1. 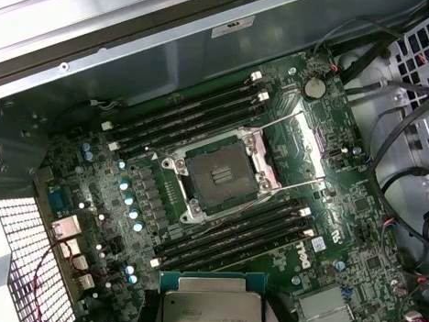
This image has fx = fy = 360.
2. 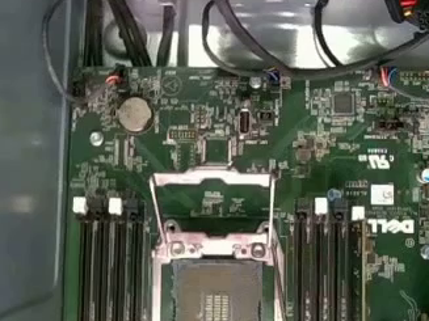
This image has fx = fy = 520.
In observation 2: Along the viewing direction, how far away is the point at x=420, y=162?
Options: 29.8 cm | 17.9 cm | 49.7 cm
29.8 cm
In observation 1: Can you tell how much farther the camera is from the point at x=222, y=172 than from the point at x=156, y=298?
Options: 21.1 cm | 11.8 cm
21.1 cm
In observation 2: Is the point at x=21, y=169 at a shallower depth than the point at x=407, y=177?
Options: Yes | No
Yes
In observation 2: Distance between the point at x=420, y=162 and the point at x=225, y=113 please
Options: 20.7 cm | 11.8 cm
11.8 cm
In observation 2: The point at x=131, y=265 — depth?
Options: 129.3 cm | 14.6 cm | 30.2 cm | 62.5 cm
30.2 cm
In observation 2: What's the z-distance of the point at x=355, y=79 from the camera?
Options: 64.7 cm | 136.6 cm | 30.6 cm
30.6 cm
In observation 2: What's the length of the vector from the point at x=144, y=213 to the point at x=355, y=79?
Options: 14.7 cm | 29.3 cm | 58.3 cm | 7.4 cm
14.7 cm
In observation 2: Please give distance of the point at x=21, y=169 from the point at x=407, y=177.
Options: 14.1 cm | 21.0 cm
21.0 cm
